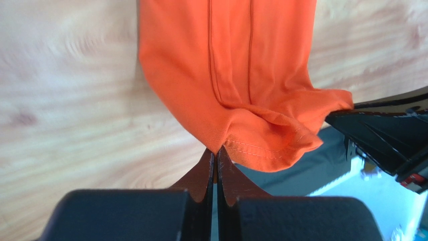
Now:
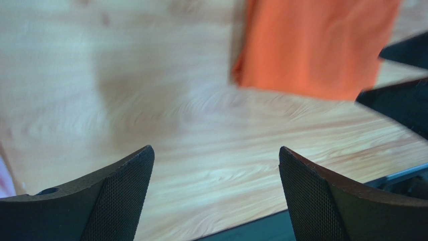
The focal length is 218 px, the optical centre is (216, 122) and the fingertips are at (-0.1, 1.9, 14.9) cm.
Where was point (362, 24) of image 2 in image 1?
out of view
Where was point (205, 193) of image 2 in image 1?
[134, 145]
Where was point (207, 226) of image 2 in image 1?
[145, 185]
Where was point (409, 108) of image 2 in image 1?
out of view
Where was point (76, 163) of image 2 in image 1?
out of view
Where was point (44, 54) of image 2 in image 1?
out of view
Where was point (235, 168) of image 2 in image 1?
[162, 113]
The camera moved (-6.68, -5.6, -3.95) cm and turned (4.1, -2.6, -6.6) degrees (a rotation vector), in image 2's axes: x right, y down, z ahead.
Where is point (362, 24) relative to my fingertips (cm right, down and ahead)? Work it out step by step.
In image 1: out of view, so can't triangulate
Depth by eye ~ 26.9 cm
Right of the camera ~ 18.3 cm
Down from the camera ~ -12.3 cm
Offset = (right, down, depth) - fingertips = (18.3, -12.3, 26.9) - (-0.1, 1.9, 14.9) = (18.4, -14.2, 12.0) cm
Between the fingers? no
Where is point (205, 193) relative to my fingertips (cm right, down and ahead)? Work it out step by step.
In image 1: (134, 145)
Lens distortion: small
With the camera's turn undone = (134, 145) rotated by (-4.1, 2.6, 6.6) degrees = (141, 151)
Parallax in x = 141 - 205 = -64 px
Pixels from centre = 141 - 216 = -75 px
Depth = (focal length * move right - pixels from centre * move ahead) / parallax = (218 * (-6.68) - (-75) * (-3.95)) / (-64) = (-1456.24 - 296.25) / (-64) = -1752.49 / (-64) = 27.4 cm
Right of the camera = (x - centre x) * depth / focal length = (205 - 216) * 27.4 / 218 = -1.4 cm
Down from the camera = (y - centre y) * depth / focal length = (193 - 122) * 27.4 / 218 = 8.9 cm
Offset = (right, down, depth) - fingertips = (-1.4, 8.9, 27.4) - (-0.1, 1.9, 14.9) = (-1.3, 7.0, 12.5) cm
Between the fingers? no
